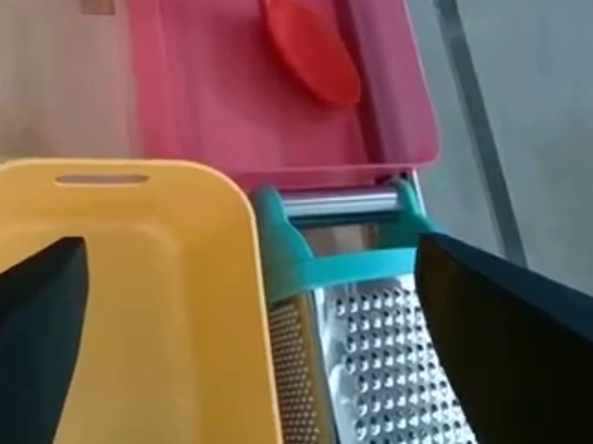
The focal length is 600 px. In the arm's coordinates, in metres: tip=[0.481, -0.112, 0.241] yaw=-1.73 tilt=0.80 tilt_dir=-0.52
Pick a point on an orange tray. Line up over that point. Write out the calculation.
Orange tray: at (112, 296)
Where the gripper would land: (73, 354)
Error right in the image ~ 0.019 m
Error up in the image ~ 0.032 m
Image right, in the arm's axes = (cos(yaw), sin(yaw)) = (cos(-1.73), sin(-1.73)) = (-0.159, -0.987)
Image up, in the arm's axes = (-sin(yaw), cos(yaw)) = (0.987, -0.159)
Move = error right * image right + error up * image up = 0.019 * (-0.159, -0.987) + 0.032 * (0.987, -0.159) = (0.029, -0.024) m
Goal = tip + move = (0.481, -0.112) + (0.029, -0.024) = (0.510, -0.136) m
Length of the move = sqrt(0.029**2 + (-0.024)**2) = 0.038 m
Lined up to begin with (within 0.02 m)? 0.038 >= 0.02, so no
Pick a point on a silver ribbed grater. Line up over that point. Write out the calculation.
Silver ribbed grater: at (377, 371)
Where the gripper would land: (73, 354)
Error right in the image ~ 0.136 m
Error up in the image ~ -0.010 m
Image right, in the arm's axes = (cos(yaw), sin(yaw)) = (cos(-1.73), sin(-1.73)) = (-0.159, -0.987)
Image up, in the arm's axes = (-sin(yaw), cos(yaw)) = (0.987, -0.159)
Move = error right * image right + error up * image up = 0.136 * (-0.159, -0.987) + (-0.010) * (0.987, -0.159) = (-0.031, -0.133) m
Goal = tip + move = (0.481, -0.112) + (-0.031, -0.133) = (0.450, -0.245) m
Length of the move = sqrt((-0.031)**2 + (-0.133)**2) = 0.137 m
Lined up to begin with (within 0.02 m)? 0.137 >= 0.02, so no
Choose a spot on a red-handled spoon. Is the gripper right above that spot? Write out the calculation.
Red-handled spoon: at (307, 46)
Where the gripper would land: (73, 354)
Error right in the image ~ 0.146 m
Error up in the image ~ 0.215 m
Image right, in the arm's axes = (cos(yaw), sin(yaw)) = (cos(-1.73), sin(-1.73)) = (-0.159, -0.987)
Image up, in the arm's axes = (-sin(yaw), cos(yaw)) = (0.987, -0.159)
Move = error right * image right + error up * image up = 0.146 * (-0.159, -0.987) + 0.215 * (0.987, -0.159) = (0.189, -0.178) m
Goal = tip + move = (0.481, -0.112) + (0.189, -0.178) = (0.670, -0.290) m
Length of the move = sqrt(0.189**2 + (-0.178)**2) = 0.260 m
Lined up (within 0.02 m)? 0.260 >= 0.02, so no
